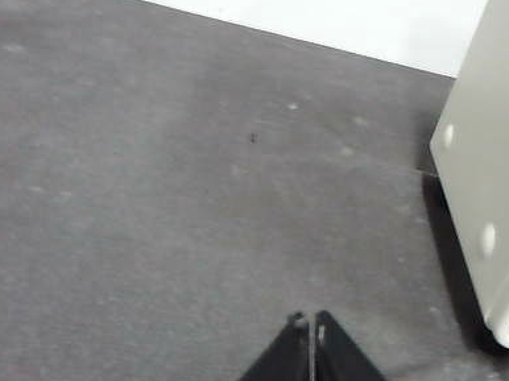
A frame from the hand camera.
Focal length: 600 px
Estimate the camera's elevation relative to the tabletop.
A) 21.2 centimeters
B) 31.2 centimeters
A)
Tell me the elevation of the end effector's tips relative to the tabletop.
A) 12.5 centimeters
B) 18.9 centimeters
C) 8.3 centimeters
A)
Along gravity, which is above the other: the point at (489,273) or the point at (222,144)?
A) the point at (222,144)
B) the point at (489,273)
B)
